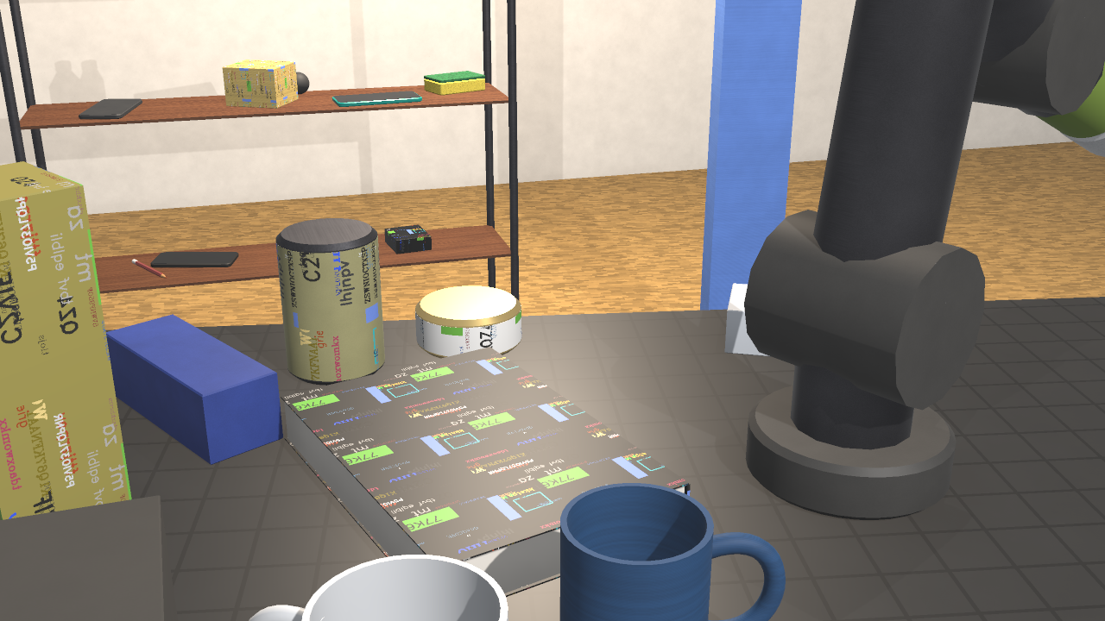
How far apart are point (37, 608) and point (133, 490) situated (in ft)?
0.929

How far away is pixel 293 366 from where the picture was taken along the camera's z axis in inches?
33.17

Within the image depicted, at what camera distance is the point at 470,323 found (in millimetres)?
867

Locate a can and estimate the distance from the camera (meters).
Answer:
[331, 299], 0.811 meters

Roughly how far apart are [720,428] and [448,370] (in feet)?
0.631

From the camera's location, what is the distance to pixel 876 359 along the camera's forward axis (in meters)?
0.626

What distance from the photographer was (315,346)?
825 mm

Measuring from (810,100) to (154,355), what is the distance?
146.72 inches

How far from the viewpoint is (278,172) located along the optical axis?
373.1cm

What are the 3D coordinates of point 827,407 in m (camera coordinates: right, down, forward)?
(0.164, 0.058, 0.673)

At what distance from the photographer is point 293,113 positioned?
203.4cm

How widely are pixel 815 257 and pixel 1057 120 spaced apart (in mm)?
312

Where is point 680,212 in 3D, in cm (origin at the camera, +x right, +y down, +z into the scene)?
(41.2, -31.5, 362.9)

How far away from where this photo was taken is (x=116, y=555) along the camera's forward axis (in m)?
0.455

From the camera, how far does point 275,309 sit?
9.270 feet

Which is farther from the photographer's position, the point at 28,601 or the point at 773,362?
the point at 773,362

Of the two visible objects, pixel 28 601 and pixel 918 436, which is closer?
pixel 28 601
